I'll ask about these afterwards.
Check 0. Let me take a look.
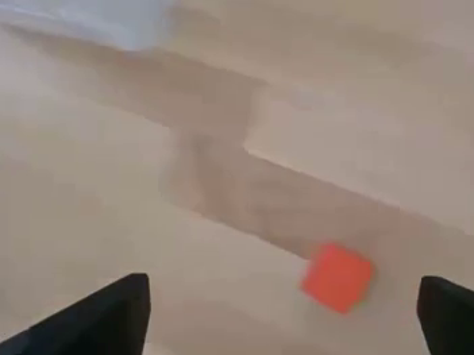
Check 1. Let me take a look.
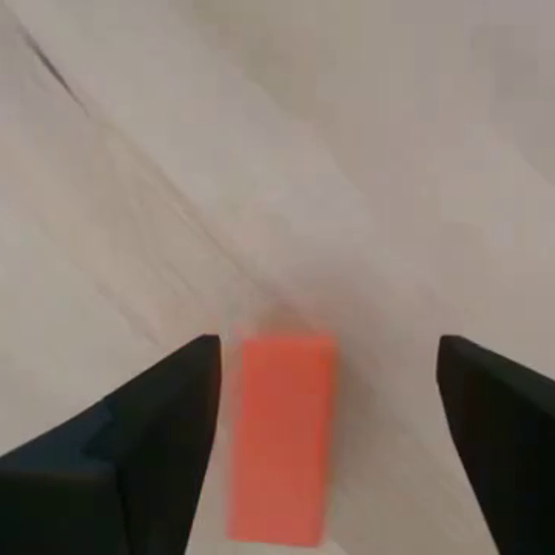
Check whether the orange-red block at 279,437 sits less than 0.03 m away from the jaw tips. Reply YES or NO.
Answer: NO
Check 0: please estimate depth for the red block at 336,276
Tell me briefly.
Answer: About 0.258 m from the camera.
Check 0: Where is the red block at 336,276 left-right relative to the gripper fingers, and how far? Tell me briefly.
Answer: Just about 0.042 m right.
